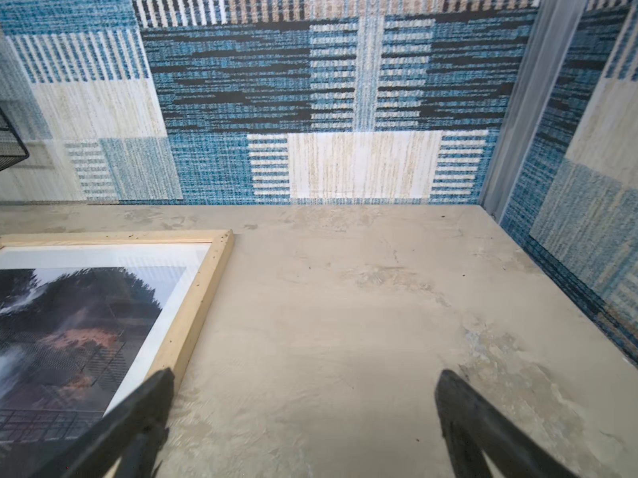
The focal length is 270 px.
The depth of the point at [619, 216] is 301 mm.
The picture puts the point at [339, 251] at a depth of 360 mm.
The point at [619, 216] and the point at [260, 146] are 466 mm apart.
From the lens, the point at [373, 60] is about 398 mm away.
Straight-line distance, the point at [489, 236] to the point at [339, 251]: 215 mm.
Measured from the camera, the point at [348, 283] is 314 mm away.
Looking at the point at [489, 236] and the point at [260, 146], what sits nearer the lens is the point at [489, 236].
